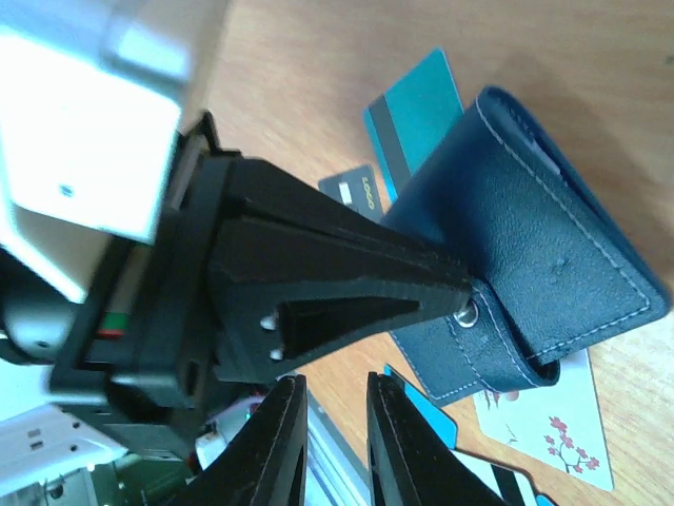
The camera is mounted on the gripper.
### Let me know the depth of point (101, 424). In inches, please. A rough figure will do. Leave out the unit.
4

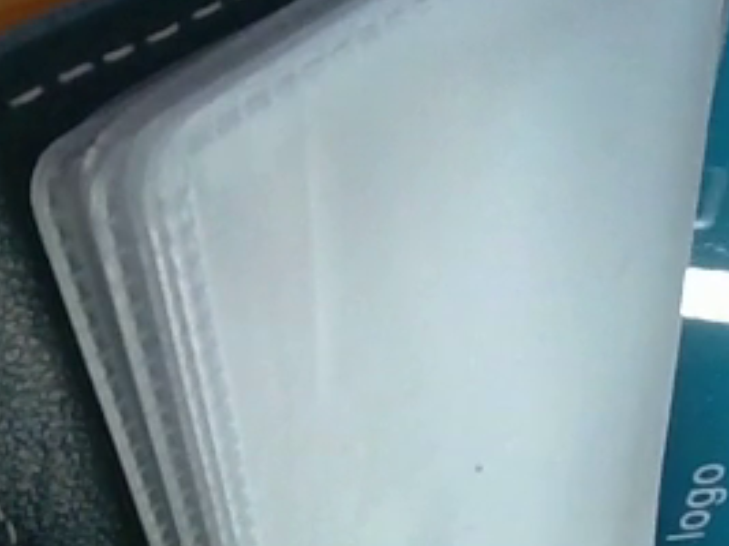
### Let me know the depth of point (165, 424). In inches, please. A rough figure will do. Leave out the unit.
3

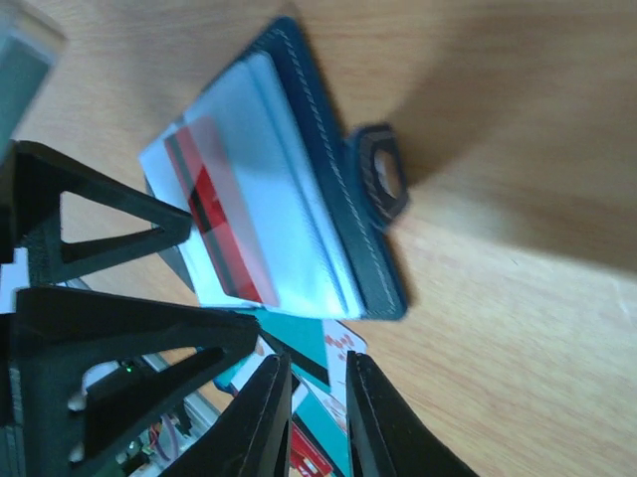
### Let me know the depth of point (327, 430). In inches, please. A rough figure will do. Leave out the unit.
9

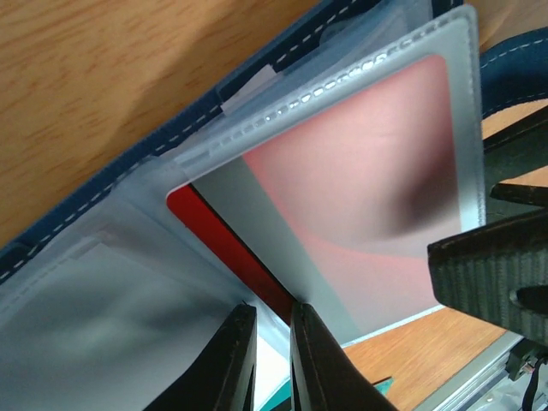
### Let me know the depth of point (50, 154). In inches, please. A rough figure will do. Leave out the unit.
2

